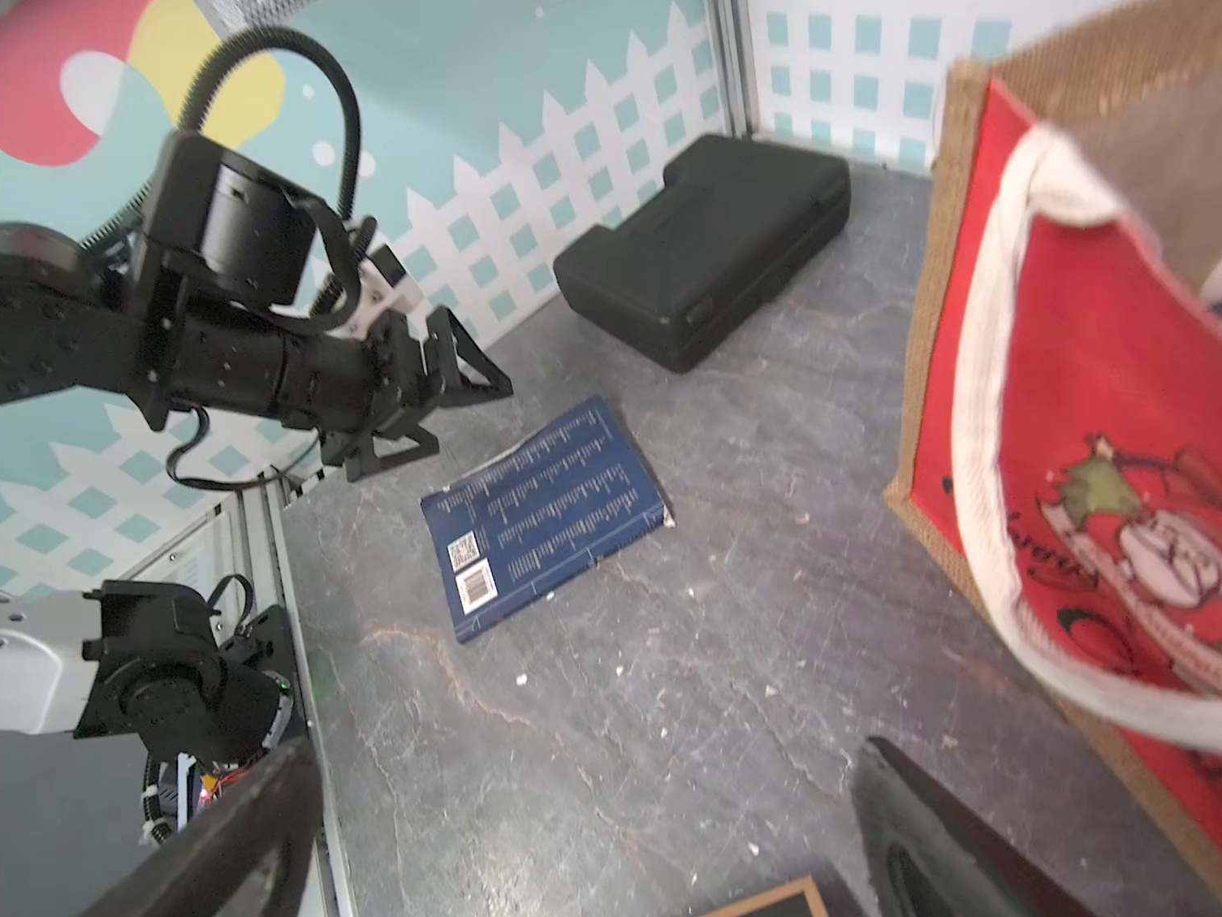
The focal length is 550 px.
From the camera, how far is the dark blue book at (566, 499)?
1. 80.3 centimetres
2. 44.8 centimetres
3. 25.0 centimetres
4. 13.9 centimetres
2.
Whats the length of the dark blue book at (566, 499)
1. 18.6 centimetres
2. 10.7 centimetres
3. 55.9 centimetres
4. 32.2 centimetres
1.
